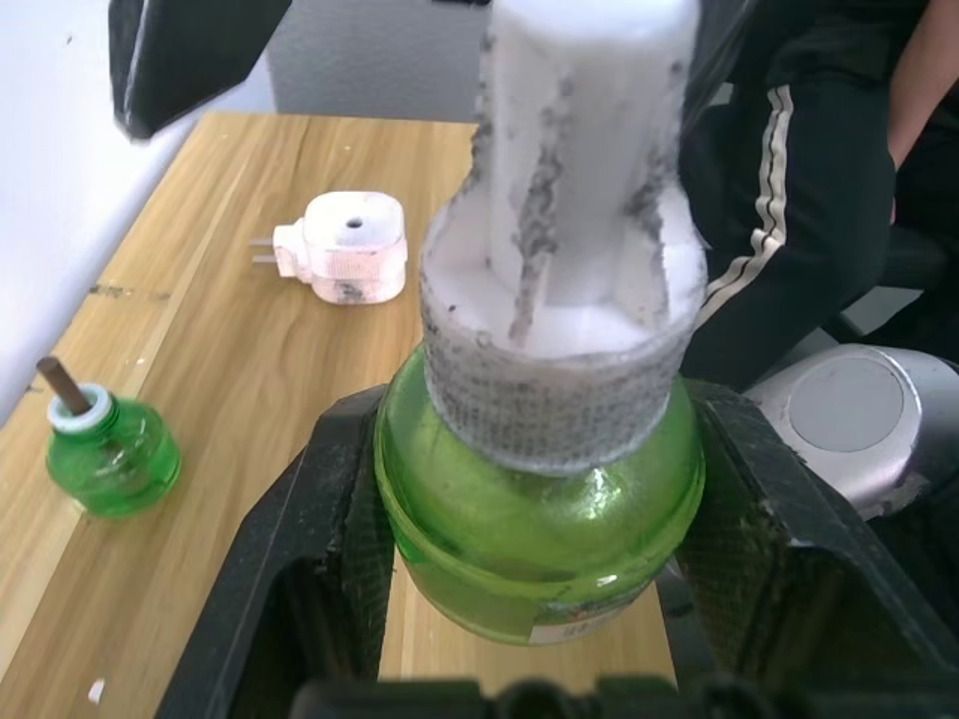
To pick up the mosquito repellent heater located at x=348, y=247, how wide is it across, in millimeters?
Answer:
Approx. 73mm
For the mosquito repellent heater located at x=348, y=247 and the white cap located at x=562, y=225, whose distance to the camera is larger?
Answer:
The mosquito repellent heater
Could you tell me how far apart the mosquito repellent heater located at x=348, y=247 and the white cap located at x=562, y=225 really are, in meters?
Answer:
Approx. 0.278m
